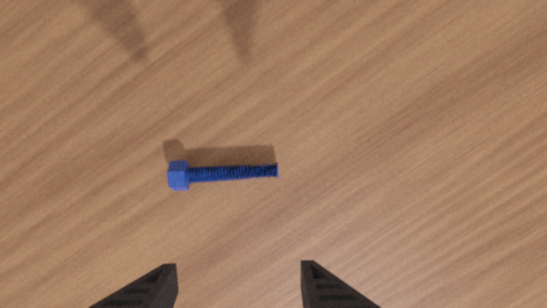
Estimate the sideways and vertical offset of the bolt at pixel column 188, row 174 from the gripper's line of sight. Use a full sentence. To line the gripper up with the bolt at pixel column 188, row 174, it should move 2.8 centimeters left and 1.4 centimeters up.
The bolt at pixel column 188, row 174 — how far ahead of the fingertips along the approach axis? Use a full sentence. To be level with the bolt at pixel column 188, row 174, the gripper must still advance 5.9 centimeters.
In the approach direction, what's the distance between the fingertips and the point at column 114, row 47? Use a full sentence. In the pointing direction, the distance still to close between the jaws and the point at column 114, row 47 is 7.0 centimeters.
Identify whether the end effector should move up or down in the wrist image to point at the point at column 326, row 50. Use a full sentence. In my own camera frame, to point at the point at column 326, row 50 I have to go up.
